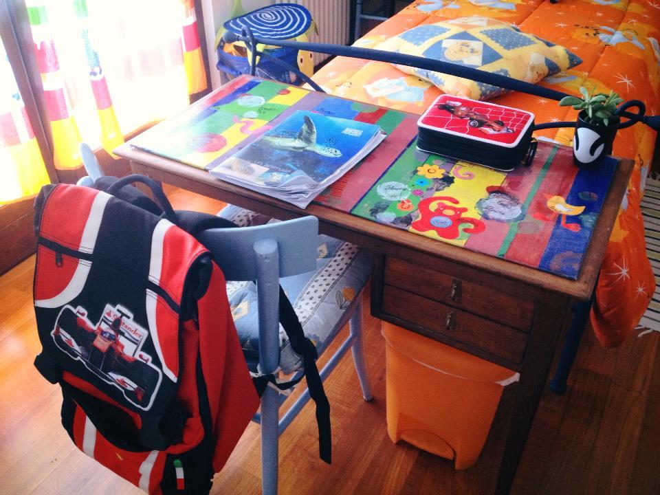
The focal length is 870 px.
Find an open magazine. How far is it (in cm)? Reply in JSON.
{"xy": [300, 156], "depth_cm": 173.7}
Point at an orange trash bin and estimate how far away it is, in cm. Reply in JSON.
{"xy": [440, 396], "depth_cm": 187.0}
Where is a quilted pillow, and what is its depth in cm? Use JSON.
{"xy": [480, 53], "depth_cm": 238.4}
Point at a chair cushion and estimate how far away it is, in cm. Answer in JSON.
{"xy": [302, 293], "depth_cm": 175.6}
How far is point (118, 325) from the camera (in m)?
1.426
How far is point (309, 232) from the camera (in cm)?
141.4
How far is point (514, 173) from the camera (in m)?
1.700
